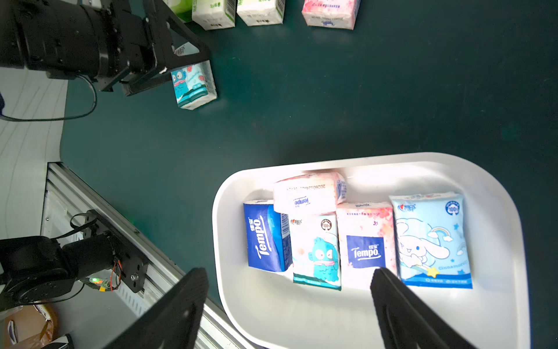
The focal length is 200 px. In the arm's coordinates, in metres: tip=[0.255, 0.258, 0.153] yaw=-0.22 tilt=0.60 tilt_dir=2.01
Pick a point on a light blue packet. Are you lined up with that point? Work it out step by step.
Light blue packet: pixel (432, 238)
Going straight down, the gripper lands at: (329, 226)
Gap right in the image ≈ 0.086 m
Gap up in the image ≈ 0.000 m
Image right, in the arm's axes = (cos(yaw), sin(yaw)) = (cos(-0.22), sin(-0.22)) = (0.976, -0.218)
Image up, in the arm's axes = (-sin(yaw), cos(yaw)) = (0.218, 0.976)
Move = gap right * image right + gap up * image up = 0.086 * (0.976, -0.218) + 0.000 * (0.218, 0.976) = (0.084, -0.019) m
Target = tip + move = (0.255, 0.258) + (0.084, -0.019) = (0.339, 0.239) m
Distance to move = sqrt(0.084^2 + (-0.019)^2) = 0.086 m
Lined up (within 0.02 m)? 0.086 >= 0.02, so no
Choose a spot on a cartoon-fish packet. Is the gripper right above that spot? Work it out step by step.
Cartoon-fish packet: pixel (317, 250)
Going straight down, the gripper lands at: (329, 226)
Gap right in the image ≈ -0.012 m
Gap up in the image ≈ -0.025 m
Image right, in the arm's axes = (cos(yaw), sin(yaw)) = (cos(-0.22), sin(-0.22)) = (0.976, -0.218)
Image up, in the arm's axes = (-sin(yaw), cos(yaw)) = (0.218, 0.976)
Move = gap right * image right + gap up * image up = -0.012 * (0.976, -0.218) + (-0.025) * (0.218, 0.976) = (-0.017, -0.022) m
Target = tip + move = (0.255, 0.258) + (-0.017, -0.022) = (0.238, 0.236) m
Distance to move = sqrt((-0.017)^2 + (-0.022)^2) = 0.028 m
Lined up (within 0.02 m)? 0.028 >= 0.02, so no
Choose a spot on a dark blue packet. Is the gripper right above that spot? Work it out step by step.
Dark blue packet: pixel (266, 238)
Going straight down, the gripper lands at: (329, 226)
Gap right in the image ≈ -0.070 m
Gap up in the image ≈ -0.020 m
Image right, in the arm's axes = (cos(yaw), sin(yaw)) = (cos(-0.22), sin(-0.22)) = (0.976, -0.218)
Image up, in the arm's axes = (-sin(yaw), cos(yaw)) = (0.218, 0.976)
Move = gap right * image right + gap up * image up = -0.070 * (0.976, -0.218) + (-0.020) * (0.218, 0.976) = (-0.073, -0.004) m
Target = tip + move = (0.255, 0.258) + (-0.073, -0.004) = (0.182, 0.254) m
Distance to move = sqrt((-0.073)^2 + (-0.004)^2) = 0.073 m
Lined up (within 0.02 m)? 0.073 >= 0.02, so no
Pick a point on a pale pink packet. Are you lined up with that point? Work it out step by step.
Pale pink packet: pixel (308, 192)
Going straight down, the gripper lands at: (329, 226)
Gap right in the image ≈ -0.010 m
Gap up in the image ≈ 0.036 m
Image right, in the arm's axes = (cos(yaw), sin(yaw)) = (cos(-0.22), sin(-0.22)) = (0.976, -0.218)
Image up, in the arm's axes = (-sin(yaw), cos(yaw)) = (0.218, 0.976)
Move = gap right * image right + gap up * image up = -0.010 * (0.976, -0.218) + 0.036 * (0.218, 0.976) = (-0.002, 0.037) m
Target = tip + move = (0.255, 0.258) + (-0.002, 0.037) = (0.253, 0.295) m
Distance to move = sqrt((-0.002)^2 + 0.037^2) = 0.037 m
Lined up (within 0.02 m)? 0.037 >= 0.02, so no
